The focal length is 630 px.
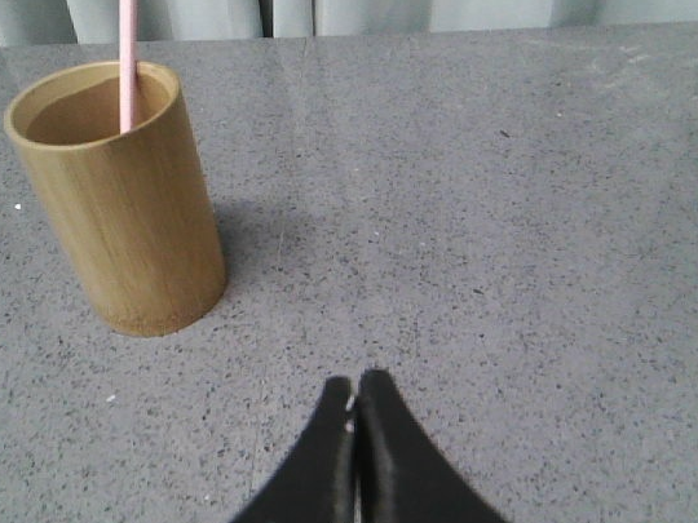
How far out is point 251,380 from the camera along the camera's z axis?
1.106ft

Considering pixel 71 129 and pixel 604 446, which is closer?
pixel 604 446

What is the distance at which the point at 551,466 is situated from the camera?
29.6 centimetres

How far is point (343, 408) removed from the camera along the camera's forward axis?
0.098 metres

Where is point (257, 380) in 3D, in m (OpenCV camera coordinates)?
(-0.048, 0.062, 0.337)

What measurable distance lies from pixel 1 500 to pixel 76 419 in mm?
47

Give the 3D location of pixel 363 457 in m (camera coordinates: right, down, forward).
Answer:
(0.002, 0.028, 0.090)

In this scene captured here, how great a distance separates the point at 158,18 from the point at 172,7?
27mm

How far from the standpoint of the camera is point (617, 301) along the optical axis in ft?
1.202

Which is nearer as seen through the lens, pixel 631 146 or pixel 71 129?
pixel 71 129

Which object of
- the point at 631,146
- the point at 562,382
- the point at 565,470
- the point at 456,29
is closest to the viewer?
the point at 565,470

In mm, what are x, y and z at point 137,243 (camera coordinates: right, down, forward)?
(-103, -9, 311)

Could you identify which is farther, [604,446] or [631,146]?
[631,146]

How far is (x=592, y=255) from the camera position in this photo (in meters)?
0.394

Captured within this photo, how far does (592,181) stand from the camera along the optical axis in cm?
44.8

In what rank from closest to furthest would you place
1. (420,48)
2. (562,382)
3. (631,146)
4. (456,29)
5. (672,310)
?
(562,382), (672,310), (631,146), (420,48), (456,29)

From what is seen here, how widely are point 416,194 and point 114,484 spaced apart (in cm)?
26.1

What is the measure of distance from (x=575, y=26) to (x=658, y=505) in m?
0.493

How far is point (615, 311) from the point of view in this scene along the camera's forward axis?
1.183 feet

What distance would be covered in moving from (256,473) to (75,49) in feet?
1.665

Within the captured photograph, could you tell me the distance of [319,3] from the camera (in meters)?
0.621

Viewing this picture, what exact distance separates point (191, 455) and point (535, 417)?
167 mm

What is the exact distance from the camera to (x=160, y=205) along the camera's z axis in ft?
1.003
